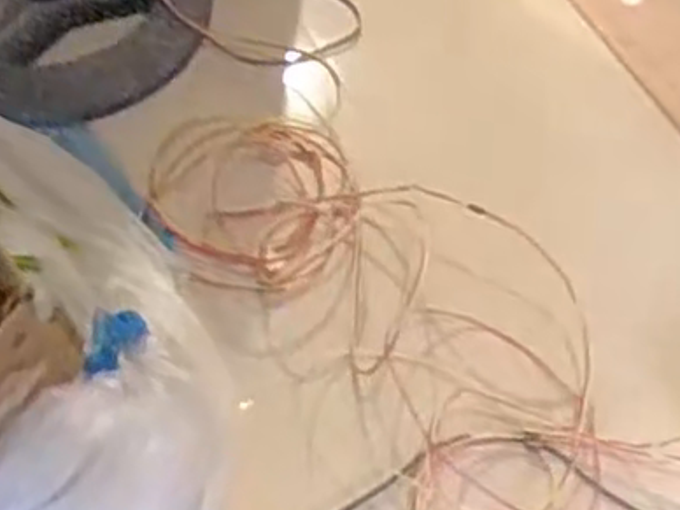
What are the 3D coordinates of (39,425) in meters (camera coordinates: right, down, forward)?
(-0.244, 0.139, 0.891)

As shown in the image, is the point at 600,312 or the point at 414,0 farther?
the point at 414,0

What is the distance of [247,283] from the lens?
1213 millimetres

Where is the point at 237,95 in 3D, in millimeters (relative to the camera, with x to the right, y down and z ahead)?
(-129, -202, 1390)

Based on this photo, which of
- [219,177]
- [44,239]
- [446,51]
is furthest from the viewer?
[446,51]

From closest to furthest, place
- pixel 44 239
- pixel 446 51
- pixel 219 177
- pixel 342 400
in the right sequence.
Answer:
pixel 44 239, pixel 342 400, pixel 219 177, pixel 446 51

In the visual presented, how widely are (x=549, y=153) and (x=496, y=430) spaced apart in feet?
1.495

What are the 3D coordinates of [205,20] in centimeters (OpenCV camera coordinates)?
(-17.0, -29.9, 140.2)

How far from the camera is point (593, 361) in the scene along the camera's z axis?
1132 millimetres

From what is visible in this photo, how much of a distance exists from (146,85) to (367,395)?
485mm

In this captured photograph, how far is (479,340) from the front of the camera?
1.163 m

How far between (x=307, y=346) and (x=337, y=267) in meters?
0.102

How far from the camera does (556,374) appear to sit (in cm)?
114.0

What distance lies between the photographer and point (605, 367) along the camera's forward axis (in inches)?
44.55

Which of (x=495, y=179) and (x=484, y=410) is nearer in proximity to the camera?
(x=484, y=410)

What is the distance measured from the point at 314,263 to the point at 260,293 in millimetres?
70

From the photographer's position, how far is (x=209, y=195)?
48.87 inches

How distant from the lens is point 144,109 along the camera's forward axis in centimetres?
133.7

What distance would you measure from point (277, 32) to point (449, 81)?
25.3 centimetres

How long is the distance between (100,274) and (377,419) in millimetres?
314

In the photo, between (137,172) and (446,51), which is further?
(446,51)

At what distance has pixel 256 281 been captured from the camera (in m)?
1.216

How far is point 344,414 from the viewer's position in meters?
1.130
